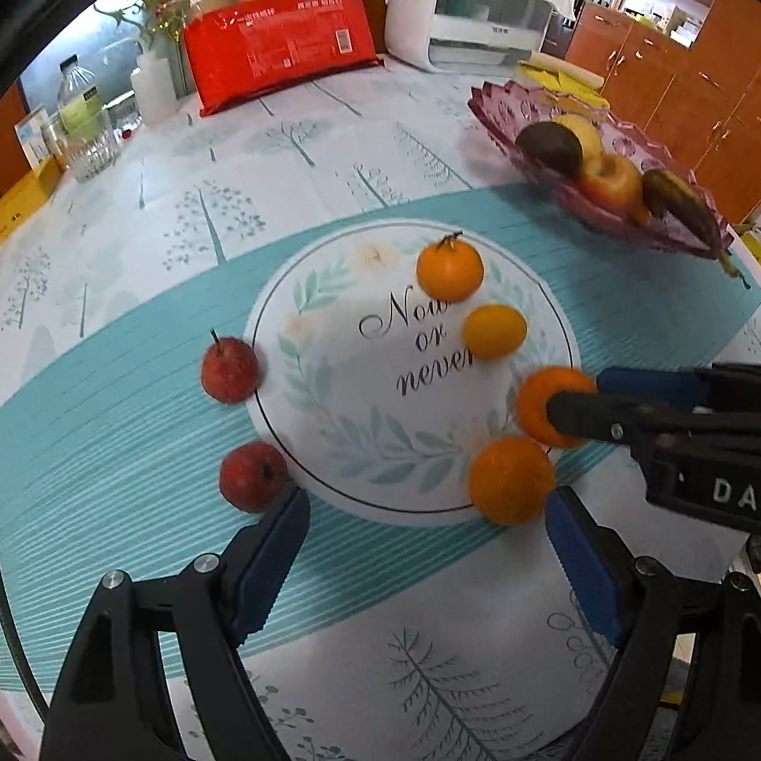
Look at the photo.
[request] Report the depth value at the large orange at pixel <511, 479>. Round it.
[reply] Approximately 14 cm.
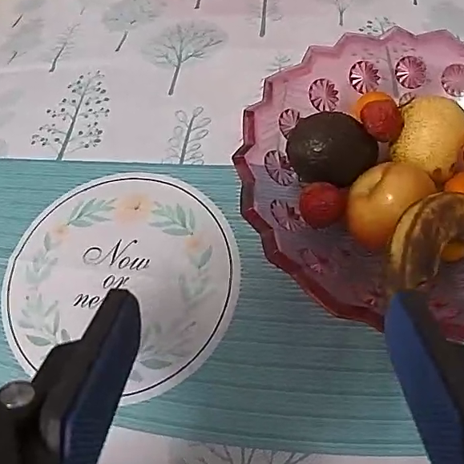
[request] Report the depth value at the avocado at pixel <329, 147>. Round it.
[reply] Approximately 34 cm.
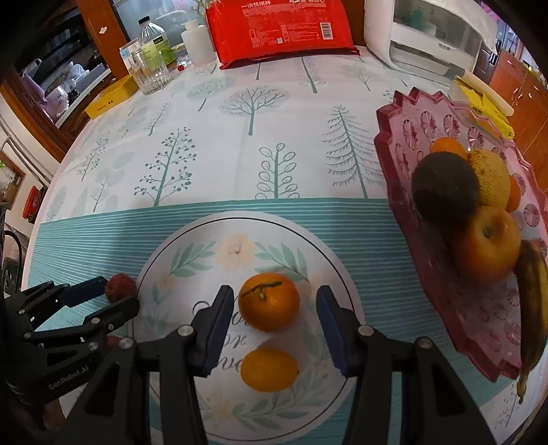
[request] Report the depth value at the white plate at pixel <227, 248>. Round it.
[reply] Approximately 17 cm.
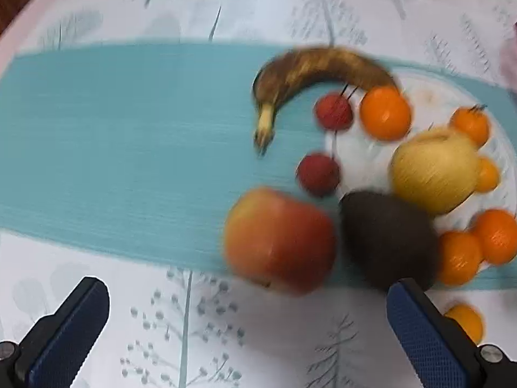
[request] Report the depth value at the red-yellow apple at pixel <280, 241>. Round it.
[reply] Approximately 17 cm.
